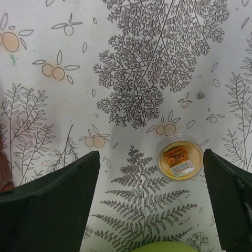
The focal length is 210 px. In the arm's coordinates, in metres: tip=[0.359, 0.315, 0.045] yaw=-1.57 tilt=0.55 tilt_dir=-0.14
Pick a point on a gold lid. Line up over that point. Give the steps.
Gold lid: pixel (180, 159)
Going straight down, the gripper lands at: (149, 140)
Gap right in the picture: about 0.024 m
Gap up in the picture: about -0.011 m
Picture right, in the arm's axes = (cos(yaw), sin(yaw)) = (cos(-1.57), sin(-1.57)) = (0.001, -1.000)
Picture up, in the arm's axes = (-sin(yaw), cos(yaw)) = (1.000, 0.001)
Move = gap right * picture right + gap up * picture up = 0.024 * (0.001, -1.000) + (-0.011) * (1.000, 0.001) = (-0.011, -0.024) m
New position = tip + move = (0.359, 0.315) + (-0.011, -0.024) = (0.348, 0.291) m
Distance to move = sqrt((-0.011)^2 + (-0.024)^2) = 0.026 m
Already lined up (within 0.02 m)? 0.026 >= 0.02, so no
